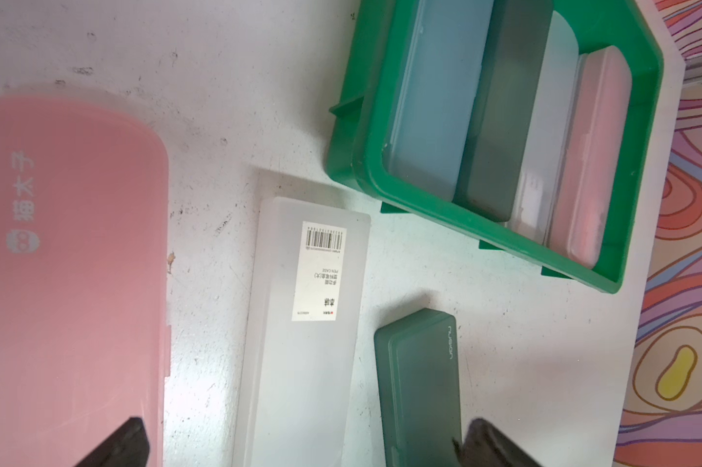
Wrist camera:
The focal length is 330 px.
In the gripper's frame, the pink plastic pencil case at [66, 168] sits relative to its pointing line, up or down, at five centimetres up.
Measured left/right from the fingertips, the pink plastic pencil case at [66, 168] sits ten centimetres to the left.
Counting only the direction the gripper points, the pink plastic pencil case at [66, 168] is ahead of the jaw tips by eight centimetres.
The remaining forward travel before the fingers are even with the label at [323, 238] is twelve centimetres.
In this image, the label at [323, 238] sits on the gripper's right.
